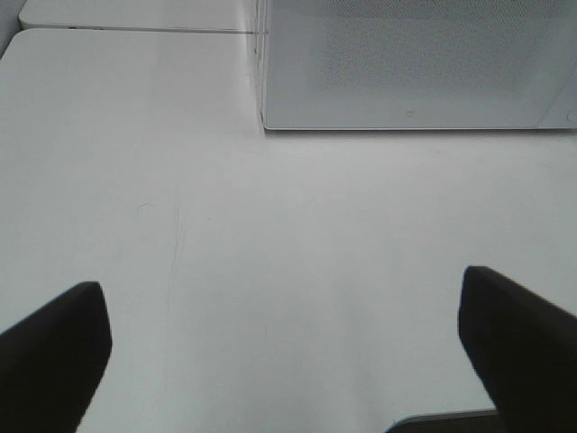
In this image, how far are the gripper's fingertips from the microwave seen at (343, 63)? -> 411 mm
